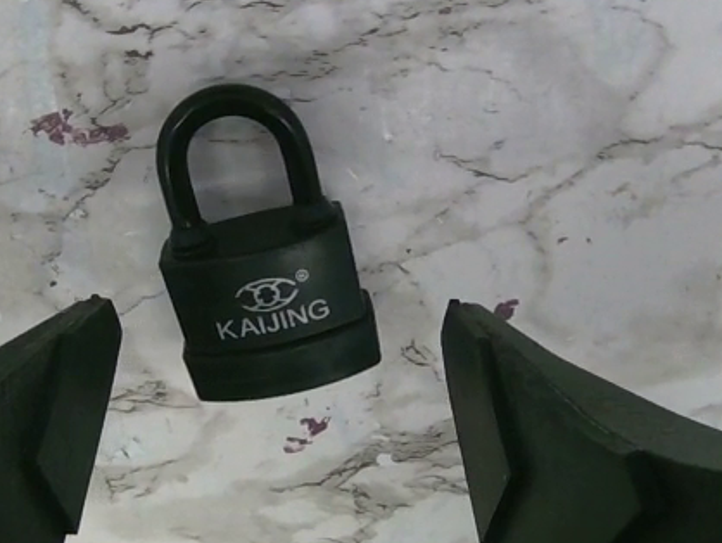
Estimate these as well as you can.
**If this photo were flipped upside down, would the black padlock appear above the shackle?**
yes

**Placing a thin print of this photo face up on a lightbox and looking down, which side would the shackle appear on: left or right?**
left

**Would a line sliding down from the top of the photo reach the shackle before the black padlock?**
yes

